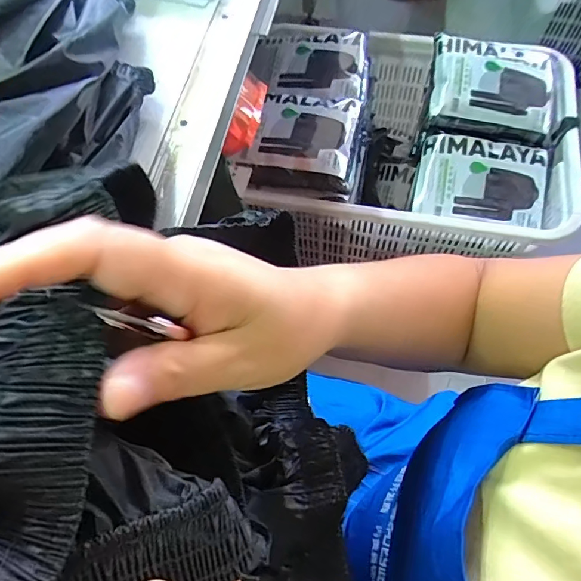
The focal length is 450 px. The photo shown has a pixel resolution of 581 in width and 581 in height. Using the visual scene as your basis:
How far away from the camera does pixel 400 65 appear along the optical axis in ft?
4.68

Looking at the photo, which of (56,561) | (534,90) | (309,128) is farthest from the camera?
(534,90)

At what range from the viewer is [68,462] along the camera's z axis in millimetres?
127

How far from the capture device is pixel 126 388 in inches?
5.60

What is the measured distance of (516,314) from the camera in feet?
1.01

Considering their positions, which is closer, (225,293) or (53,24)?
(225,293)

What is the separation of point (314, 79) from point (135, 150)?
0.88 metres

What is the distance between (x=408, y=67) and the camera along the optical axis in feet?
4.68

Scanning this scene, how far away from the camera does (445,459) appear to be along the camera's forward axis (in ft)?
0.95

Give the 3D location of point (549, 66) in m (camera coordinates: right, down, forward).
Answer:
(0.694, -0.600, 1.214)

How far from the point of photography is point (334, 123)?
41.32 inches

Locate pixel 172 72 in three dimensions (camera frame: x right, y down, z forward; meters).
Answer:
(-0.143, -0.264, 0.548)

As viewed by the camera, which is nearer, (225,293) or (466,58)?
(225,293)

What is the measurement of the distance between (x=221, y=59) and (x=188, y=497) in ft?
1.63

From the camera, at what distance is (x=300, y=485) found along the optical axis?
24.8 cm

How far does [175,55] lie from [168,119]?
0.378ft

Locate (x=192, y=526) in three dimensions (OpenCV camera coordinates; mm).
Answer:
(-31, 75, 144)

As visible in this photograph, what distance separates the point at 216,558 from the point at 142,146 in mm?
425

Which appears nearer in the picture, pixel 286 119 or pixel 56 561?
pixel 56 561

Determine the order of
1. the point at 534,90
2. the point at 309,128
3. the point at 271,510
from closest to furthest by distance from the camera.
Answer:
the point at 271,510 < the point at 309,128 < the point at 534,90

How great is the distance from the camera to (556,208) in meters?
1.07

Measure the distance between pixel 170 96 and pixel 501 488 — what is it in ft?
1.66

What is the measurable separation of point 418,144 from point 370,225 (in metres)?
0.36
